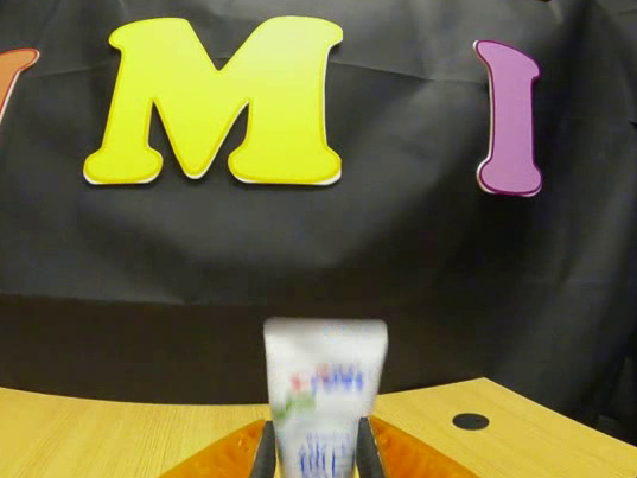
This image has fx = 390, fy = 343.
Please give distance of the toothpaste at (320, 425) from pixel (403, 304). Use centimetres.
The distance is about 42.4 cm.
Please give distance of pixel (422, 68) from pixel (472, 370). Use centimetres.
The distance is about 55.8 cm.
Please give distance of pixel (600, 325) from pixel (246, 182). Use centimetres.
The distance is about 72.4 cm.
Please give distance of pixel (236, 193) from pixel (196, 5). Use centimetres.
The distance is about 35.4 cm.
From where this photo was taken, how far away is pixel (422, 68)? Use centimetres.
That's 52.8 cm.
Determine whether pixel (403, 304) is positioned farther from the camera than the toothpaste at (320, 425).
yes
